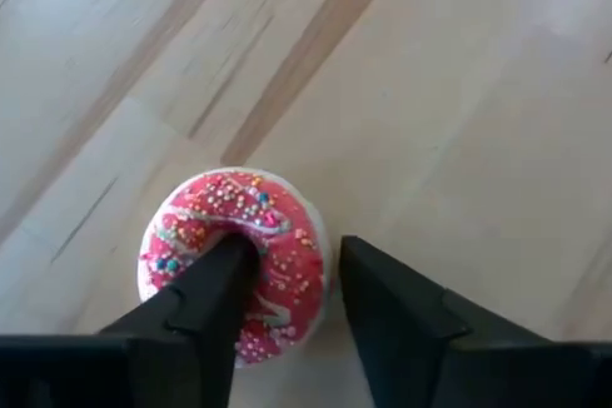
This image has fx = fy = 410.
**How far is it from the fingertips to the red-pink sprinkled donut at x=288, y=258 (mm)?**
roughly 12 mm

